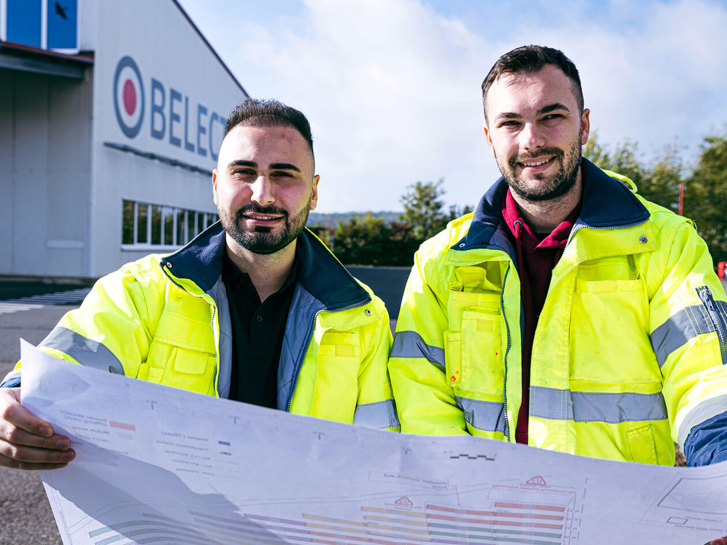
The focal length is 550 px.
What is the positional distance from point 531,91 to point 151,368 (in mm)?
1608

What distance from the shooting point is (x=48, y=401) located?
50.2 inches

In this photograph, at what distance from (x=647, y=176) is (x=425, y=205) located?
1560 centimetres

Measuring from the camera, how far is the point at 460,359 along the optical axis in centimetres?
192

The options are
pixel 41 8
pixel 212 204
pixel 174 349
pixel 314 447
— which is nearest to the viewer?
pixel 314 447

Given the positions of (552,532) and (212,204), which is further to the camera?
(212,204)

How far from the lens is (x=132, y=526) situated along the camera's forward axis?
4.45 ft

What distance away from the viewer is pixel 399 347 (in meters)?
1.96

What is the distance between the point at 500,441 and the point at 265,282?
4.15ft

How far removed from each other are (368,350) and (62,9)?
17.8m

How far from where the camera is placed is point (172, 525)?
1.33 meters

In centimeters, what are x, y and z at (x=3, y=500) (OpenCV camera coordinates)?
(-206, 131, 310)

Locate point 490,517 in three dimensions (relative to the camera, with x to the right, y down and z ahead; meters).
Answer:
(0.28, 0.53, 1.20)

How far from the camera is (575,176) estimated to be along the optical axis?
199 centimetres

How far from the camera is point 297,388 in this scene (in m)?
1.91

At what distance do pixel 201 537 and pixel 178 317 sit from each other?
0.75 m

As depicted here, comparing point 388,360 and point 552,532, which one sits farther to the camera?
point 388,360

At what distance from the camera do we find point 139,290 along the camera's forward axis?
1.82 metres

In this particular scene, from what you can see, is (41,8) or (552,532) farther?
(41,8)

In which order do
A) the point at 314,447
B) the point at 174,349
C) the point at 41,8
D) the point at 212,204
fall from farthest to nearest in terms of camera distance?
1. the point at 212,204
2. the point at 41,8
3. the point at 174,349
4. the point at 314,447

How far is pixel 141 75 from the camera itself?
59.7ft

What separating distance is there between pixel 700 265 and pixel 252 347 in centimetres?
152

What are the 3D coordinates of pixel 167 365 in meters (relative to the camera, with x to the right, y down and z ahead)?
(-0.64, 0.30, 1.79)
